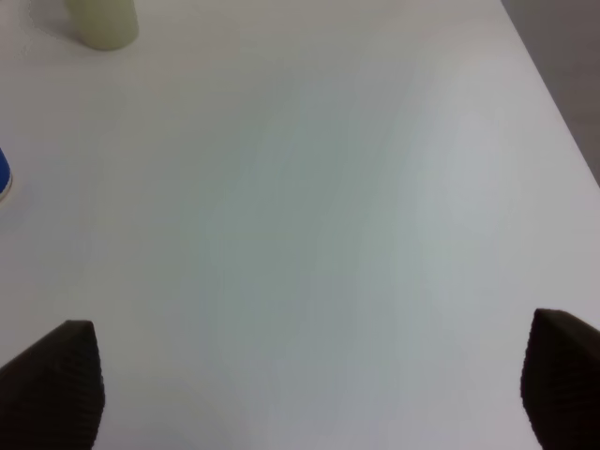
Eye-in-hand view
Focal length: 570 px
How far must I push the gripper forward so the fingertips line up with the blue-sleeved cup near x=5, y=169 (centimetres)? 29 cm
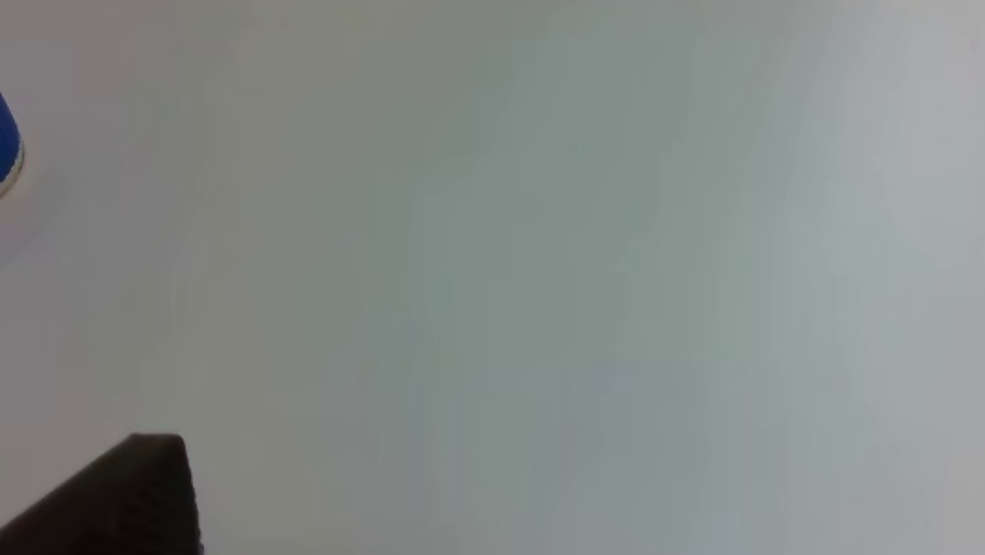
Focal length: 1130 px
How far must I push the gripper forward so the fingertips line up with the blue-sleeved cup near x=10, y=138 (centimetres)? 29 cm
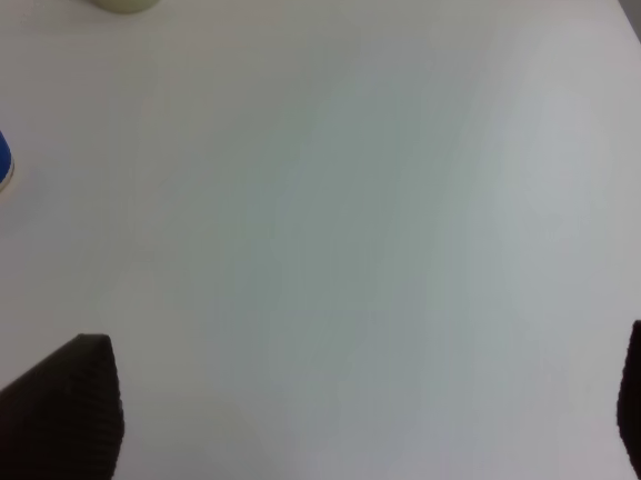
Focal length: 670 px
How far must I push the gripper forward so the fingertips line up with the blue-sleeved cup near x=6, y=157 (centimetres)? 29 cm
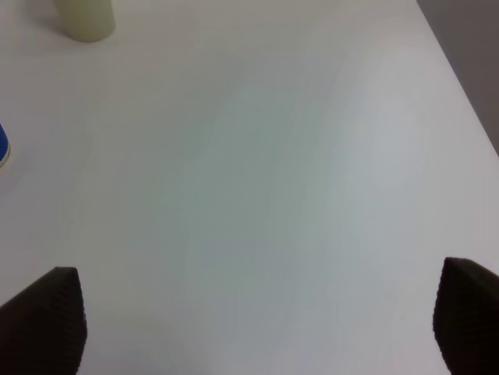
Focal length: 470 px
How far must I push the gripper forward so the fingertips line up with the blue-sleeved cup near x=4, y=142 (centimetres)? 29 cm
